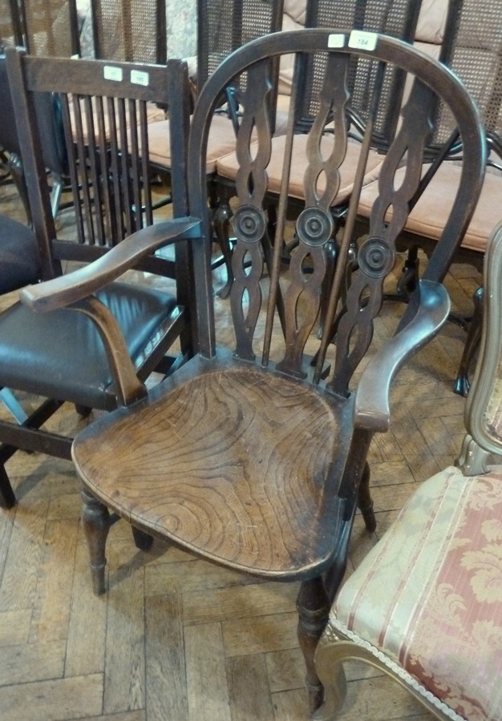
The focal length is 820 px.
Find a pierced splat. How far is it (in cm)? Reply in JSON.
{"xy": [382, 235], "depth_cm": 140.6}
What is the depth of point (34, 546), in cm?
179.0
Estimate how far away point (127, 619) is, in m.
1.659
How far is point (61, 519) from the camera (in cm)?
185.0
